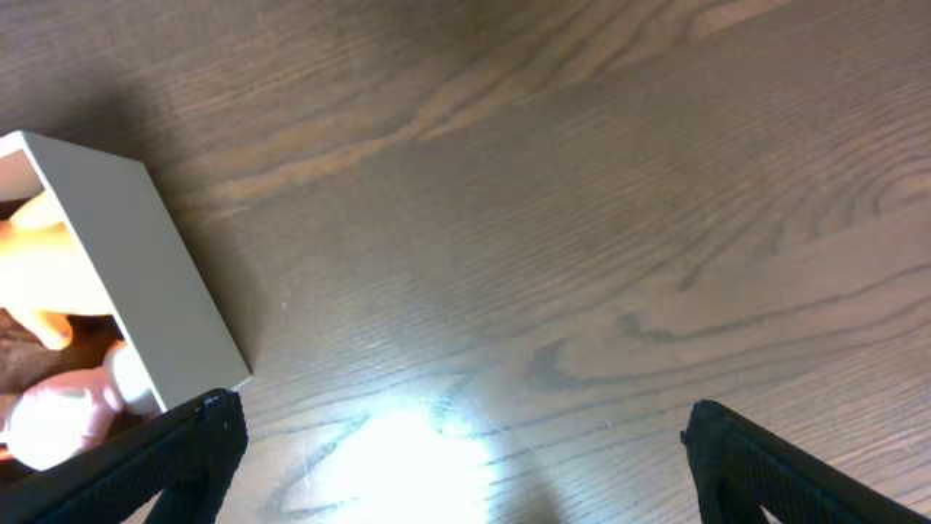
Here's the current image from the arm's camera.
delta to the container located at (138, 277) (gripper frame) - Left: 202 mm, down: 59 mm, forward: 187 mm
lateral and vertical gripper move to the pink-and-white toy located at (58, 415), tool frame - Left: 245 mm, down: 132 mm
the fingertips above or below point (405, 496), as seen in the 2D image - Above
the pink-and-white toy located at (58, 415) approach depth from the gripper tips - 145 mm
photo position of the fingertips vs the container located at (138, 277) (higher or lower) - Lower
